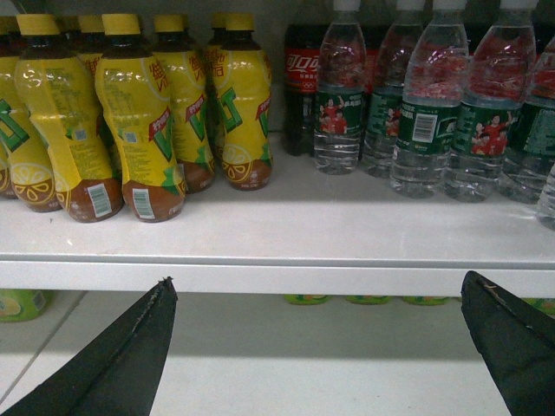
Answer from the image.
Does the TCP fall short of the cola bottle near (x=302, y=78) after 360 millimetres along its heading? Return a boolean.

True

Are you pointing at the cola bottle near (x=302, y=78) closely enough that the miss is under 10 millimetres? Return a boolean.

False

